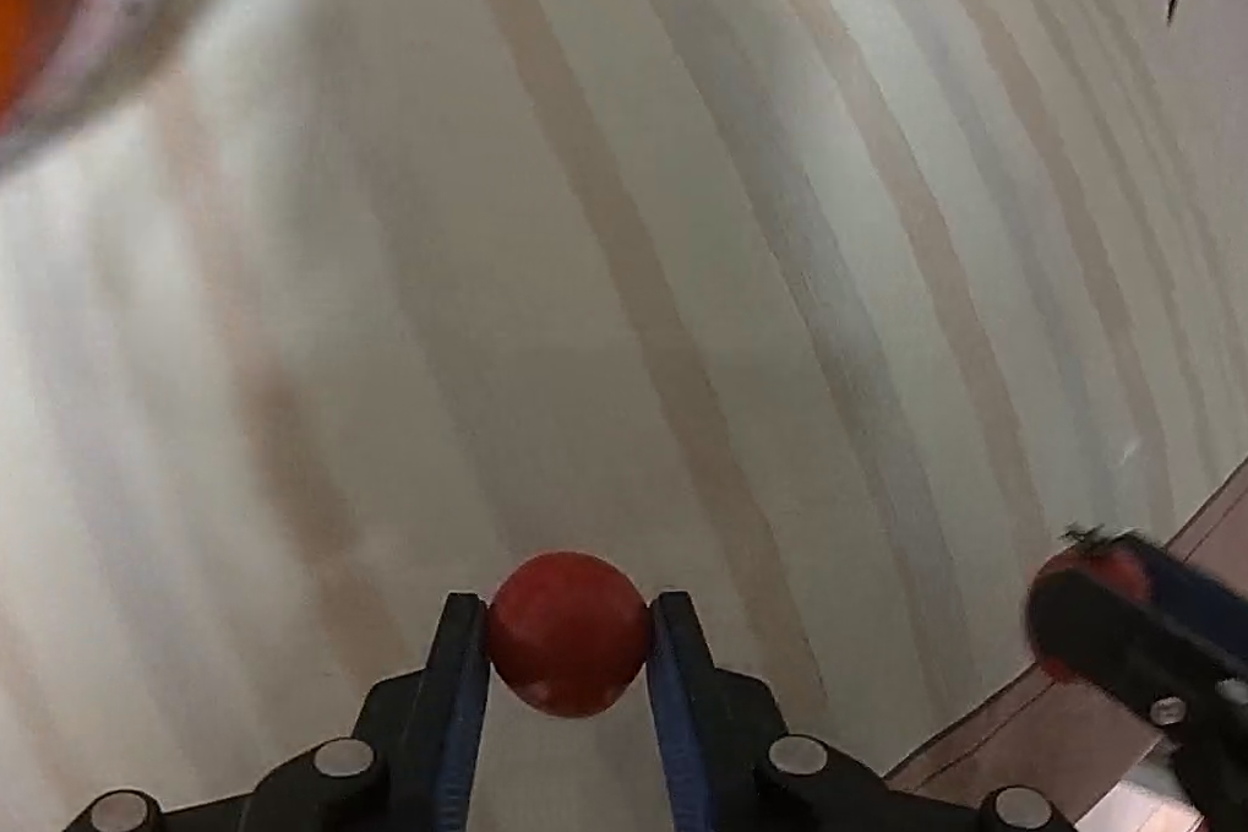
Would you mind estimating how wide the small red tomato is?
0.025 meters
Which is at less depth: the striped tablecloth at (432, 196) or the small red tomato?
the small red tomato
